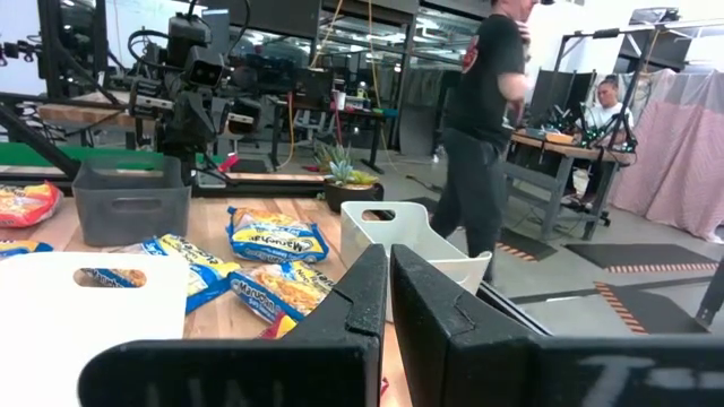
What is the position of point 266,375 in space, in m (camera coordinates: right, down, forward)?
(-0.009, 0.016, 0.035)

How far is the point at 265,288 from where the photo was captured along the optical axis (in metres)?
0.358

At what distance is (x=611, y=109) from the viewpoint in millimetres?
3687

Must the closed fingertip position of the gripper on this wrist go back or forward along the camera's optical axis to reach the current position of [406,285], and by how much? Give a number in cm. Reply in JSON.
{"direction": "back", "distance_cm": 2.7}

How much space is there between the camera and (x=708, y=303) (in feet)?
7.917

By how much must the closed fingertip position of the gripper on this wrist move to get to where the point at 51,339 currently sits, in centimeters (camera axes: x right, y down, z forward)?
(-26.0, 9.4, 18.5)

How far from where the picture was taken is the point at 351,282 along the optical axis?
0.080 m

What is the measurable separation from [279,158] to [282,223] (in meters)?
4.389

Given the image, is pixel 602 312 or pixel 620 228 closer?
pixel 602 312

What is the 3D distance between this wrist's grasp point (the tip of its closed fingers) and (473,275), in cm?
34.2

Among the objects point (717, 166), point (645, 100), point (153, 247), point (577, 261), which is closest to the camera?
point (153, 247)

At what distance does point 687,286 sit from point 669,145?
2.260 metres

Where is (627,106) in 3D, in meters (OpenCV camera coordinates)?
(2.667, -0.942, 3.639)

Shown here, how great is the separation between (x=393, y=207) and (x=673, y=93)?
17.497ft

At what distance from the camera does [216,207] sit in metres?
0.644

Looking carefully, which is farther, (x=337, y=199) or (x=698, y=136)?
(x=698, y=136)

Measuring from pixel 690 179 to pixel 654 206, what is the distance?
1.535 ft

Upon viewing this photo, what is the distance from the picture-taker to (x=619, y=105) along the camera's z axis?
12.072ft

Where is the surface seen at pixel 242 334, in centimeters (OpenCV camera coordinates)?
(-10.9, 12.3, 34.1)

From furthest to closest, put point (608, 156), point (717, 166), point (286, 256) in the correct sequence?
point (717, 166)
point (608, 156)
point (286, 256)

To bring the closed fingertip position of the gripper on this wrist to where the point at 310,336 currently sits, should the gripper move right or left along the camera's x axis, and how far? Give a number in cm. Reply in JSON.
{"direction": "left", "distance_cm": 1.8}

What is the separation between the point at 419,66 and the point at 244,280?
5779mm

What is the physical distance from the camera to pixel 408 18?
5.370 metres

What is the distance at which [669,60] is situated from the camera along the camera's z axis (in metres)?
4.391

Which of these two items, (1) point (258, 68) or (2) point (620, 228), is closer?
(2) point (620, 228)

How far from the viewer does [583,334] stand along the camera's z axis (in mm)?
2004

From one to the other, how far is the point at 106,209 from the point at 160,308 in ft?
0.711
